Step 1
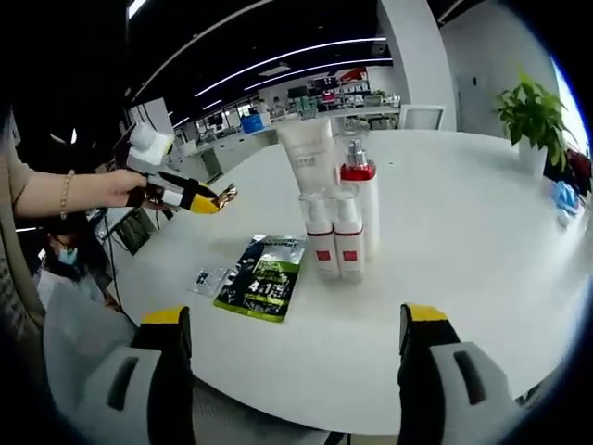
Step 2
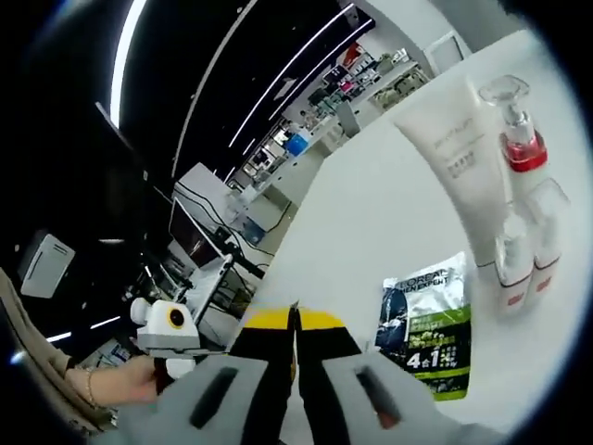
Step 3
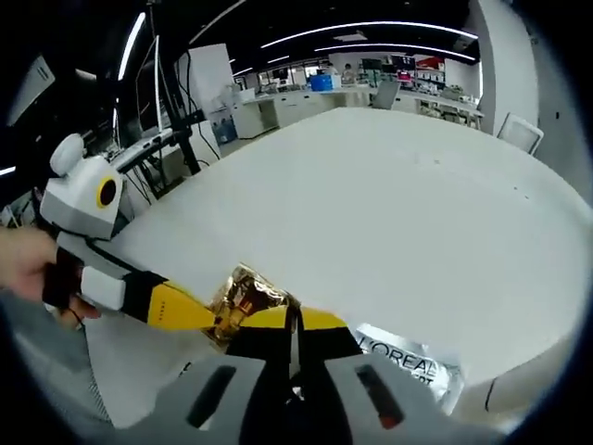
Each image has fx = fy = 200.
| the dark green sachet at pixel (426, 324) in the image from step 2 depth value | 5.8in |
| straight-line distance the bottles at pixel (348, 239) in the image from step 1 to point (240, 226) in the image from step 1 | 11.4in |
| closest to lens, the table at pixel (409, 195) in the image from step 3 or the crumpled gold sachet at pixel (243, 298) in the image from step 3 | the crumpled gold sachet |
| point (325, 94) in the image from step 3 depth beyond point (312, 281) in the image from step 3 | 75.6in |
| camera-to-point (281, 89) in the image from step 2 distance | 183.0in |
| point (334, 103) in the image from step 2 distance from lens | 170.7in |
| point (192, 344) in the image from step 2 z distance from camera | 7.2in |
